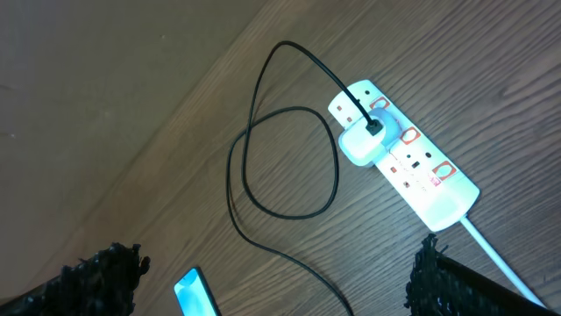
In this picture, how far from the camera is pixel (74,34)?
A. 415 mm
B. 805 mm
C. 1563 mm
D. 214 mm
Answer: A
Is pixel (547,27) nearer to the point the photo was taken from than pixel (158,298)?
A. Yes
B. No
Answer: A
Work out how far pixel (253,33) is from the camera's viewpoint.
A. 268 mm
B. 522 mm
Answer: B
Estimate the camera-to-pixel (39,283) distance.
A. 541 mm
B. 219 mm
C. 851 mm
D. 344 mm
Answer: C
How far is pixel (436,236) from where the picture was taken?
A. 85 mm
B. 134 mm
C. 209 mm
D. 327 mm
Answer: D
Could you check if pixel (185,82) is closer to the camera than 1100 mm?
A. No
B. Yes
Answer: B
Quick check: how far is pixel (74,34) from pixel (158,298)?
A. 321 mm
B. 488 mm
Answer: B
